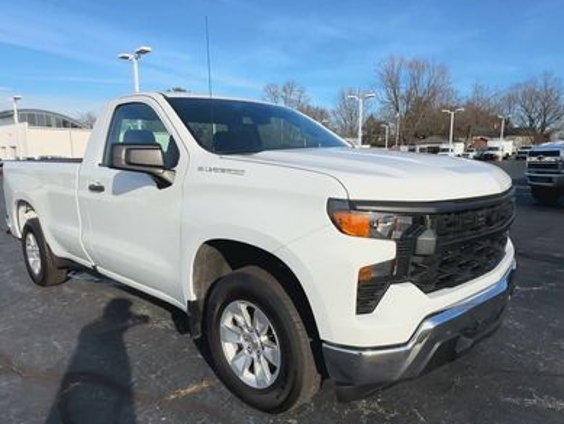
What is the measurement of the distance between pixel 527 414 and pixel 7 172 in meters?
6.05

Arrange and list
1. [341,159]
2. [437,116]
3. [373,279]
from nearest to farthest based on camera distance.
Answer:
[373,279] → [341,159] → [437,116]

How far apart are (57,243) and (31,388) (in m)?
2.05

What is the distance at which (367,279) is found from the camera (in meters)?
2.14

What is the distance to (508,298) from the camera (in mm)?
2831

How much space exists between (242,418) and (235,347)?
43cm

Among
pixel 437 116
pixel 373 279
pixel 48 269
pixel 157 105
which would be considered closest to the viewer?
pixel 373 279

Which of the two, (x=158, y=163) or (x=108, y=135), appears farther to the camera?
(x=108, y=135)

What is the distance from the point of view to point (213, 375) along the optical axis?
3.18 metres

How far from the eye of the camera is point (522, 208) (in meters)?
12.2

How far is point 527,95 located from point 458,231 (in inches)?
3543

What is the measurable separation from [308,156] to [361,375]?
4.58 ft

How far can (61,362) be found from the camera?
11.2 feet

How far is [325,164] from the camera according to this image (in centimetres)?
252

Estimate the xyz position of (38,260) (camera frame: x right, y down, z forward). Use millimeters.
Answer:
(-2857, 577, 5272)

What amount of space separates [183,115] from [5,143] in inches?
2304

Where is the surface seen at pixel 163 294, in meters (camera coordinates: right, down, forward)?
(-0.89, 0.62, 3.35)

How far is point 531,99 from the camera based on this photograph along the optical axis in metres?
78.8

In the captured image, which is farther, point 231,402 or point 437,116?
point 437,116

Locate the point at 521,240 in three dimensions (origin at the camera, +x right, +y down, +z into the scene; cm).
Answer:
(424, 51, 780)

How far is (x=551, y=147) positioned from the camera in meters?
11.5

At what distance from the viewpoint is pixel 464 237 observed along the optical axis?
242 cm

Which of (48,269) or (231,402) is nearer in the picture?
(231,402)
